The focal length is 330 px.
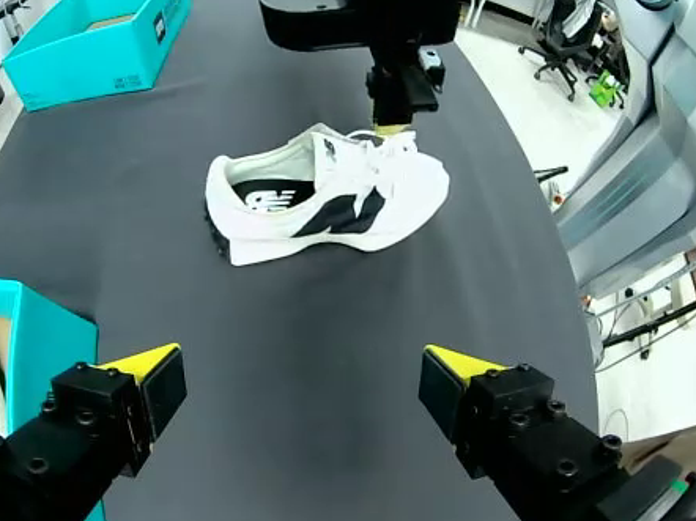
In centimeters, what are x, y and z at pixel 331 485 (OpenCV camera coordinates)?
(-0.8, 23.1, 28.3)

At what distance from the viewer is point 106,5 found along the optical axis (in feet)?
1.551

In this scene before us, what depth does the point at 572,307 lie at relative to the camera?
0.422 metres

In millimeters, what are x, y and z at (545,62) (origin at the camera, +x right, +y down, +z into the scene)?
(2044, -1846, 2427)

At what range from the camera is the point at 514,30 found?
266.7 centimetres

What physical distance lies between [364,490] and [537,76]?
3049 millimetres

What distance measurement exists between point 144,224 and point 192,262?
0.085 m

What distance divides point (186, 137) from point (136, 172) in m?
0.089

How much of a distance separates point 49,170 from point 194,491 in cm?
48.6

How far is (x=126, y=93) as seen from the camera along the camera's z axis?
16.63 inches

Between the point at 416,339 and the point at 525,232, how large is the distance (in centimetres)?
24.9

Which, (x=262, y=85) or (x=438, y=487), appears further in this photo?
(x=262, y=85)

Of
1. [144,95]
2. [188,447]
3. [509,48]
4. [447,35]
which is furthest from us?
[509,48]

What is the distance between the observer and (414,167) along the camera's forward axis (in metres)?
0.364

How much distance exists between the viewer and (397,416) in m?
0.324

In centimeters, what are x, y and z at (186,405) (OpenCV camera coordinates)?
(-15.6, 15.1, 28.5)

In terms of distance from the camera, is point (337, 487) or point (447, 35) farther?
point (337, 487)

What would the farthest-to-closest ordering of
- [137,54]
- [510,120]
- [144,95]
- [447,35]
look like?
[510,120] > [144,95] > [137,54] > [447,35]

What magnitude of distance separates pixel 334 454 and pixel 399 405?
8.4cm

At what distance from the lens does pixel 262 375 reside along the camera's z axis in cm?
31.5

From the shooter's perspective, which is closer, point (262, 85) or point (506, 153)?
point (262, 85)

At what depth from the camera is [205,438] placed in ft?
0.906

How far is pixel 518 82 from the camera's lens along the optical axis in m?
2.078
